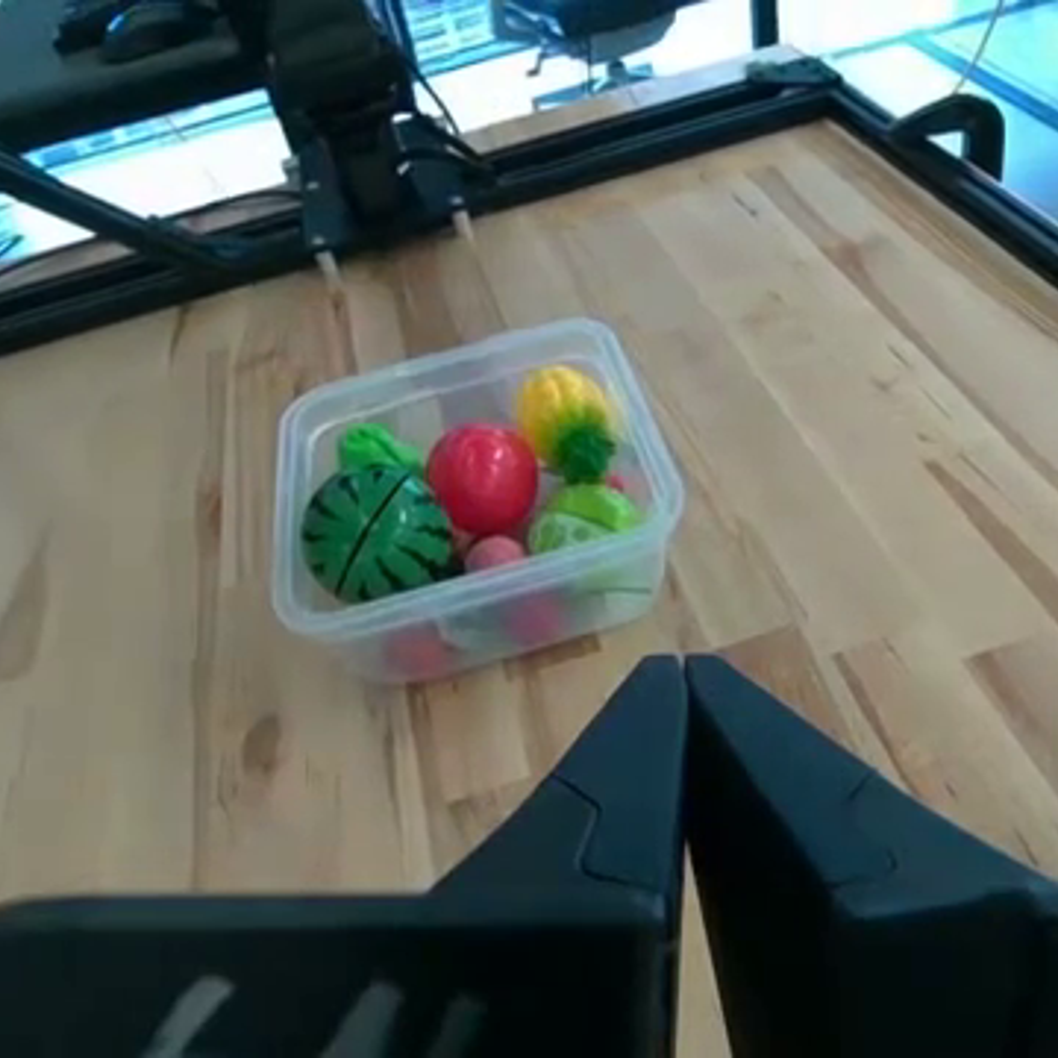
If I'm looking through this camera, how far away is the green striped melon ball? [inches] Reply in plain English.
Maybe 15.1 in.
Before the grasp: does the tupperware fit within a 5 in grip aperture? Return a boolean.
False
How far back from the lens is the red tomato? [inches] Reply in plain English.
I'd estimate 17.0 in.
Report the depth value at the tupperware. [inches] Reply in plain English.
Depth: 16.1 in.
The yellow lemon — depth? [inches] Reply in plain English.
The camera is 17.8 in from the yellow lemon.
